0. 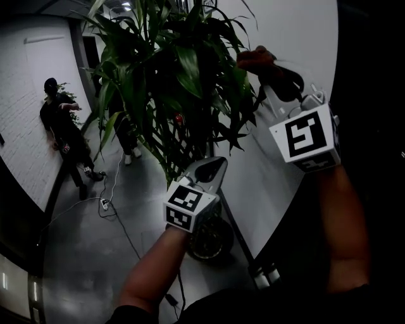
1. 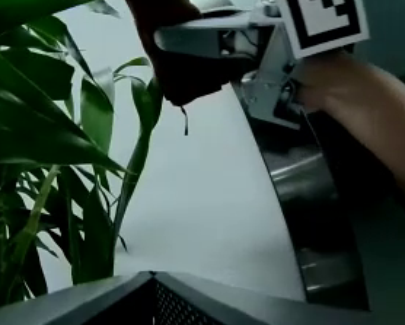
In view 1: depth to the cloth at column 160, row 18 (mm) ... 197
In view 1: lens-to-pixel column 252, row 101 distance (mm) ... 233
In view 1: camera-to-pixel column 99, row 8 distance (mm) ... 274
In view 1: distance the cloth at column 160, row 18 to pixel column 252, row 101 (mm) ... 127
